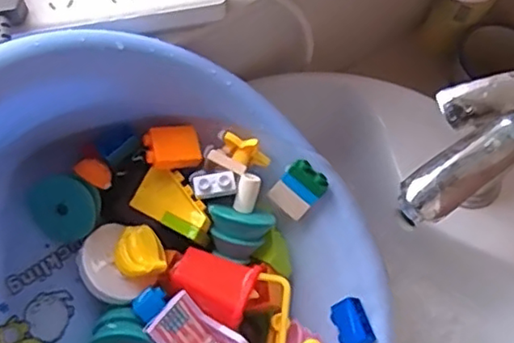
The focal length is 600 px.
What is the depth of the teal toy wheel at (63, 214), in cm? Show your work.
Edge pixels: (26, 203), (101, 203)
Real size ≈ 5.9 cm
Size in the image = 101 − 26 = 75 px
Depth = focal length × real size / size in the image = 600 × 5.9 / 75 = 47.2 cm
